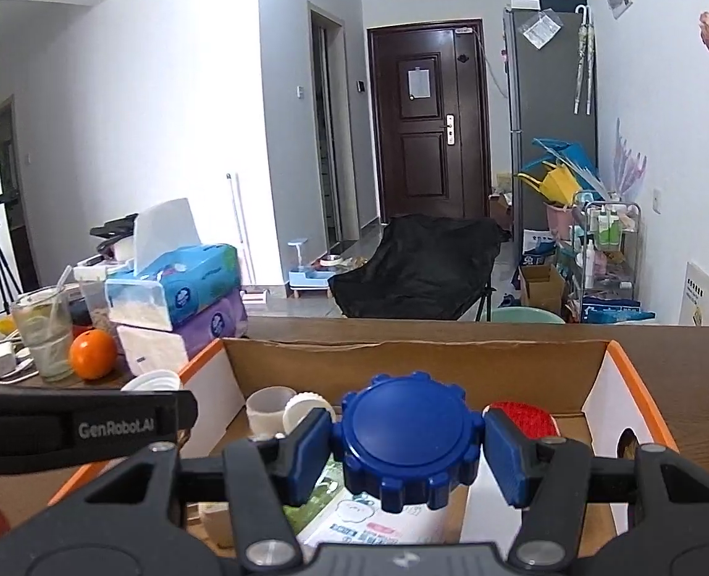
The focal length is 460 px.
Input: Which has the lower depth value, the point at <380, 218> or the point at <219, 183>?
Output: point at <219, 183>
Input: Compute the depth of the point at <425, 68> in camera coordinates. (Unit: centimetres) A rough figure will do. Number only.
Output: 427
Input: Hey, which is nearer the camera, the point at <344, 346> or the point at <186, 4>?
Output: point at <344, 346>
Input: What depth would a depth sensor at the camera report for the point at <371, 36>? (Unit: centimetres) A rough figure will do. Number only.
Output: 430
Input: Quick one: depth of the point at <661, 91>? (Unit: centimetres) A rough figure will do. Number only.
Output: 131
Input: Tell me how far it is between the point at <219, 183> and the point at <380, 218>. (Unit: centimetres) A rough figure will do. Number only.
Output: 237
